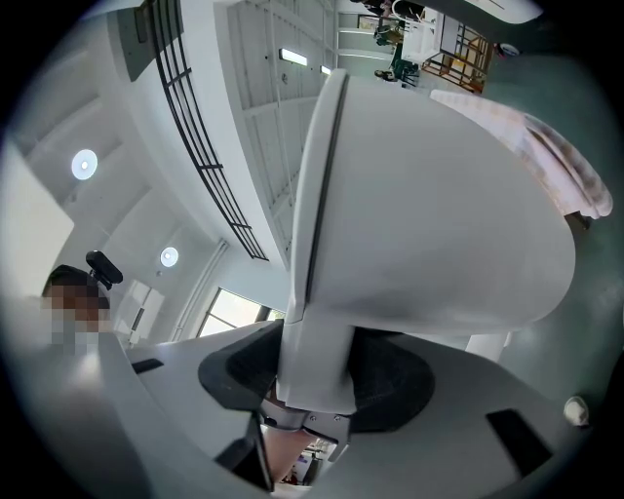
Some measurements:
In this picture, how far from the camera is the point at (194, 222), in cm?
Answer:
359.4
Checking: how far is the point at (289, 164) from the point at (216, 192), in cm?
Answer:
186.8
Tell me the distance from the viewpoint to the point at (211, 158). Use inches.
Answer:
75.8
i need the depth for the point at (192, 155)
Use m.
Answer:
1.861
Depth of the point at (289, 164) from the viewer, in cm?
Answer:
339.5
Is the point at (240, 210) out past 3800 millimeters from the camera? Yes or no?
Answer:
no
